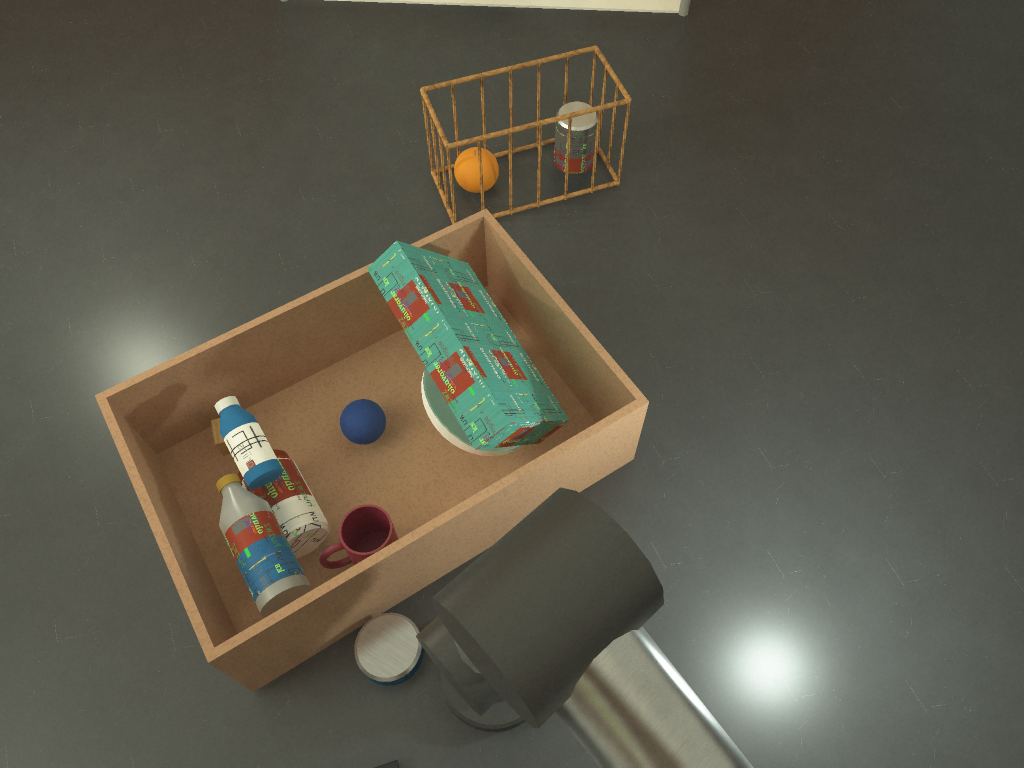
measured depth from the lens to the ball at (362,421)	113.6 centimetres.
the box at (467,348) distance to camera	98.7 centimetres.
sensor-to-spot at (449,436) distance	105.2 centimetres.
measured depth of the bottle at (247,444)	103.5 centimetres.
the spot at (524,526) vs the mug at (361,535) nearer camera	The spot at (524,526).
